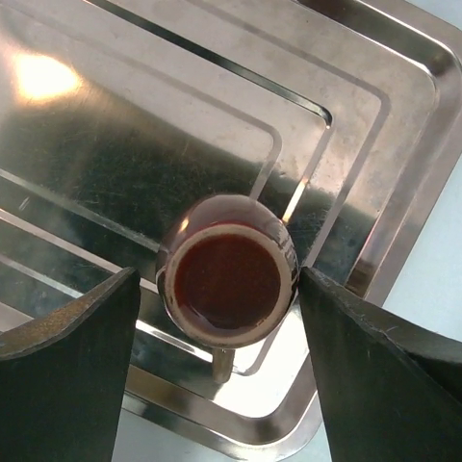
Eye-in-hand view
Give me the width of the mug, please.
Looks like 2.0 inches.
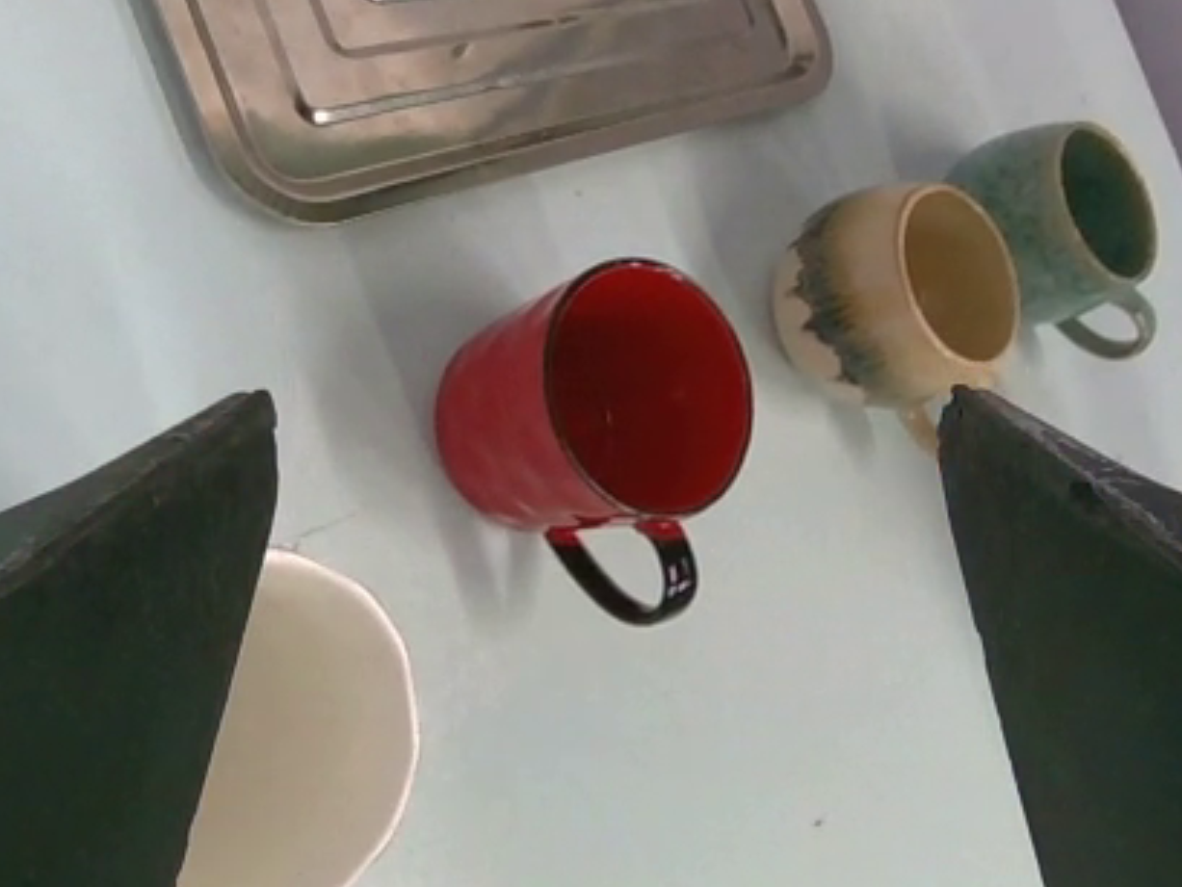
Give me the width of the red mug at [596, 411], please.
Looks like 3.9 inches.
